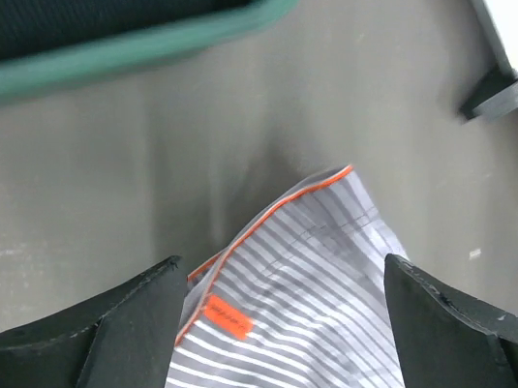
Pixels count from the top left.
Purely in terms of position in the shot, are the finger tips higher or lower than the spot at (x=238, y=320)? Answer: The finger tips are higher in the shot.
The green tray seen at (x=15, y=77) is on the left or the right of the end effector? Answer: Left, as far as I can tell.
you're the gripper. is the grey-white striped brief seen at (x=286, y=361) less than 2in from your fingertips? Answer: nope
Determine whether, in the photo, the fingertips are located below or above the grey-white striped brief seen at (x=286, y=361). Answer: The fingertips appear above the grey-white striped brief seen at (x=286, y=361) in the photo.
